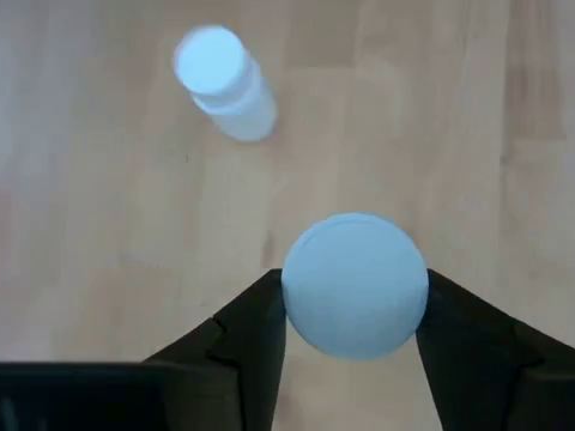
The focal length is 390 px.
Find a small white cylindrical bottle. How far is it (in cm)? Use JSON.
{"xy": [217, 67], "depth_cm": 18.7}
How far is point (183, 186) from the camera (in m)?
0.26
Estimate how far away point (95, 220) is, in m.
0.26
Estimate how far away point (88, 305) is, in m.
0.26
